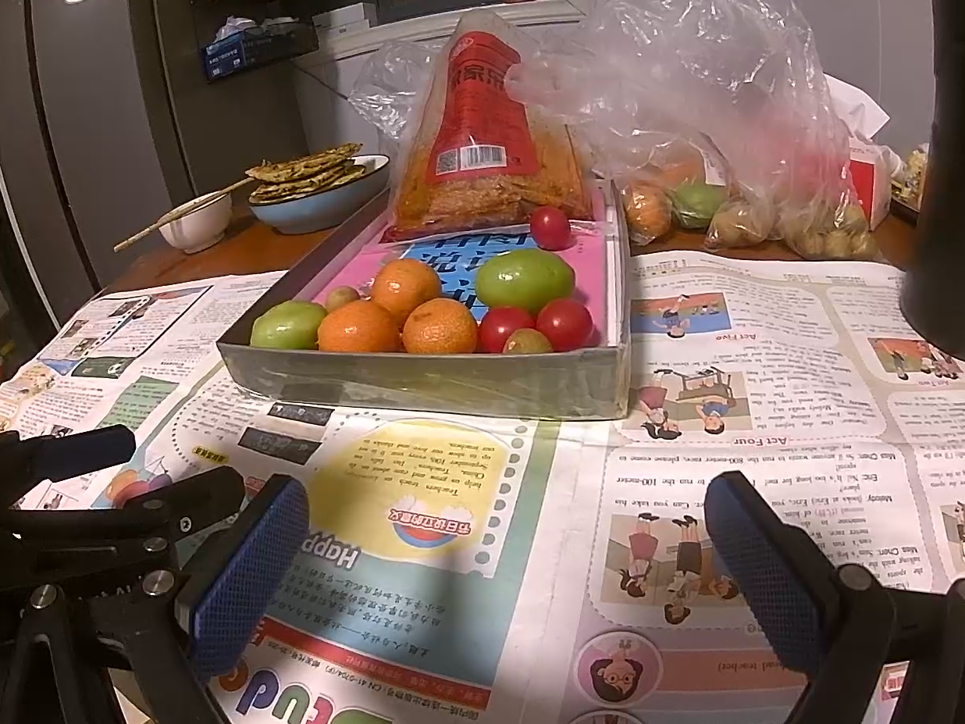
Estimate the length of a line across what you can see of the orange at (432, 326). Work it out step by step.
True size ≈ 3.6 cm
Edges: (404, 326), (477, 326)
Size in pixels = 477 - 404 = 73 px
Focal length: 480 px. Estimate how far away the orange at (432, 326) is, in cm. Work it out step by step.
Distance = focal length · true size / size in pixels = 480 · 3.6 / 73 = 23.7 cm
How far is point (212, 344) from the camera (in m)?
0.323
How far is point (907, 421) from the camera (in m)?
0.177
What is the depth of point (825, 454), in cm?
17.5
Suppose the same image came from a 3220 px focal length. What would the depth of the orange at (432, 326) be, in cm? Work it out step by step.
Distance = focal length · true size / size in pixels = 3220 · 3.6 / 73 = 158.8 cm
